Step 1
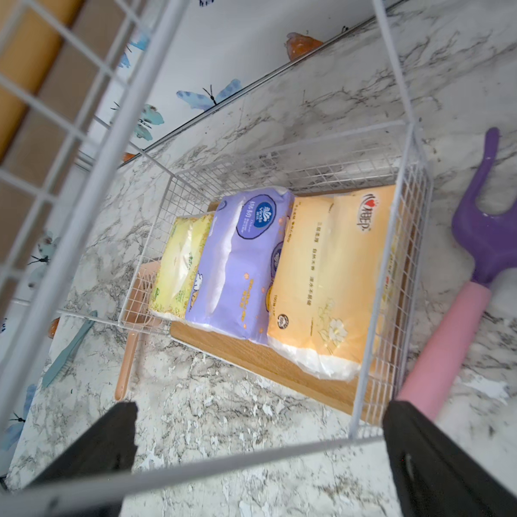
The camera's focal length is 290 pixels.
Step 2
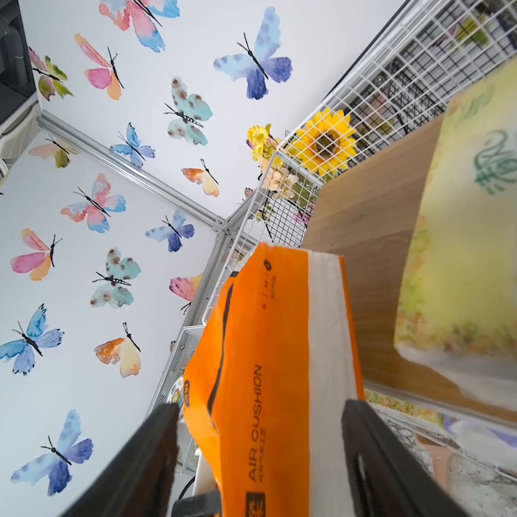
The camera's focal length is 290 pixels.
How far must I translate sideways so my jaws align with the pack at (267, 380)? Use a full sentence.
The left/right displacement of the pack at (267, 380) relative to the tool tip is 5 millimeters right.
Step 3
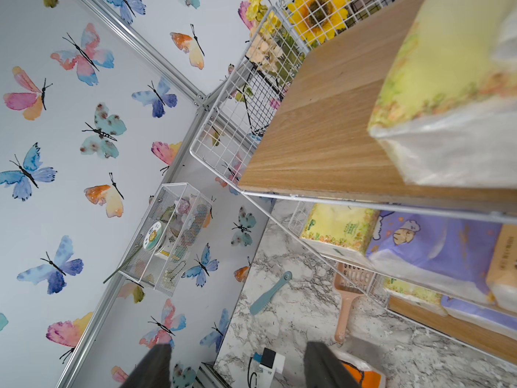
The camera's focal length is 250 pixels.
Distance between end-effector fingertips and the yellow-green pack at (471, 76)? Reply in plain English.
Straight-line range from the fingertips to the yellow-green pack at (471, 76): 127 millimeters.
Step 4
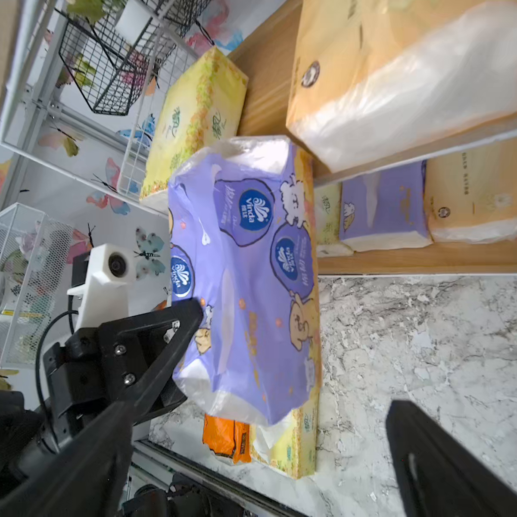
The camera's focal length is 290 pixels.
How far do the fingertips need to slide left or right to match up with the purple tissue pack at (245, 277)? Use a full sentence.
To be in line with the purple tissue pack at (245, 277), the fingertips should slide 5 millimeters left.
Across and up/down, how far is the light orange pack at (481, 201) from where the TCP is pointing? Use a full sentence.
To face the light orange pack at (481, 201) head-on, the hand should translate 223 millimeters right and 6 millimeters up.
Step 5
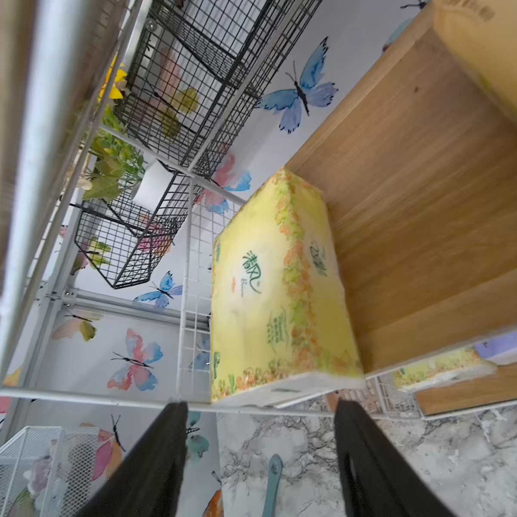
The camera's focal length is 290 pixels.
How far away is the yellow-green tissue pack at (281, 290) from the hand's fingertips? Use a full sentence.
The distance separating the yellow-green tissue pack at (281, 290) from the fingertips is 69 millimeters.
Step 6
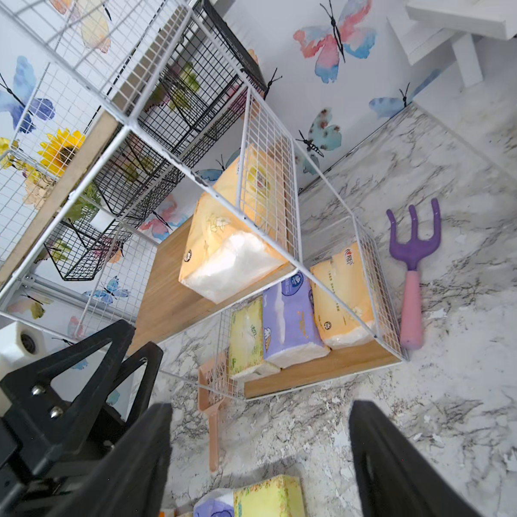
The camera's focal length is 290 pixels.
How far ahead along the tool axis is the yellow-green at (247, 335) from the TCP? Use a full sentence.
Along where the gripper points, the separation between its tips and the yellow-green at (247, 335) is 348 millimeters.
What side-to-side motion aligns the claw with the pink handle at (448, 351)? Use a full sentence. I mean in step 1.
Seen from the wrist camera, the pink handle at (448, 351) is offset from the fingertips by 131 millimeters right.
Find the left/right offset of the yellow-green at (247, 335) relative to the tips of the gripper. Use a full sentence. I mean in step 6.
For the fingers to line up with the yellow-green at (247, 335), the hand should shift 14 millimeters left.
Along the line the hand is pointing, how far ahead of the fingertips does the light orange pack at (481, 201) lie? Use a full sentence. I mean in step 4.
In the gripper's forward direction, the gap from the tips to the light orange pack at (481, 201) measures 217 millimeters.
